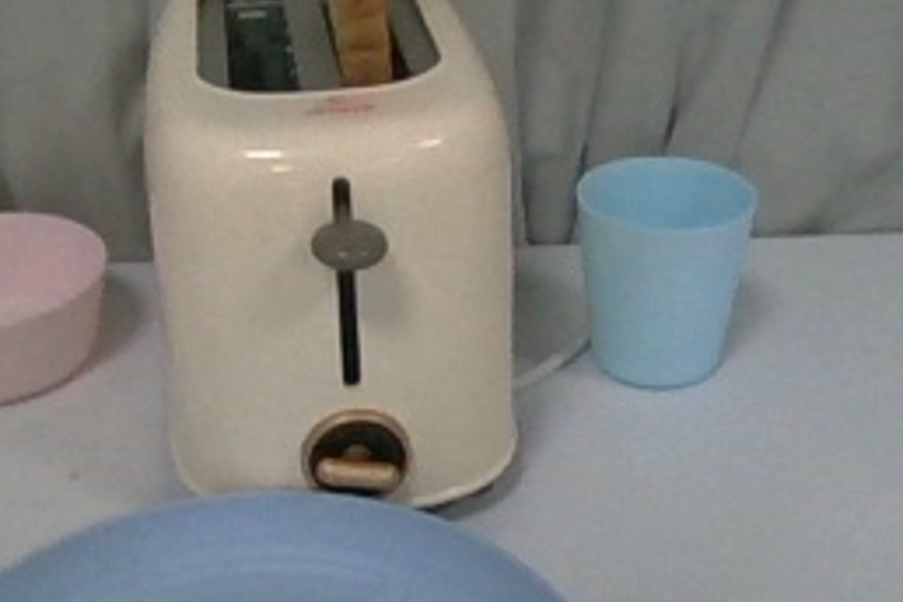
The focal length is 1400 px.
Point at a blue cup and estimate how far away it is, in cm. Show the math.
Pixel: (659, 323)
Edges: (666, 159), (666, 386)
Size in the image = 386 - 159 = 227 px
Real size: about 10.5 cm
Distance from the camera = focal length * real size / size in the image = 1400 * 10.5 / 227 = 64.8 cm
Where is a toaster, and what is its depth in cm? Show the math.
Pixel: (334, 222)
Edges: (155, 243), (508, 230)
Size in the image = sqrt((508 - 155)^2 + (243 - 230)^2) = 353 px
Real size: about 12.4 cm
Distance from the camera = focal length * real size / size in the image = 1400 * 12.4 / 353 = 49.2 cm
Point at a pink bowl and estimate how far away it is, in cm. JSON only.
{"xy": [5, 344], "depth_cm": 59.7}
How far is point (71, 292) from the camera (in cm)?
61.1
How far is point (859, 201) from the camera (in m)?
0.723
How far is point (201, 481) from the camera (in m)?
0.529
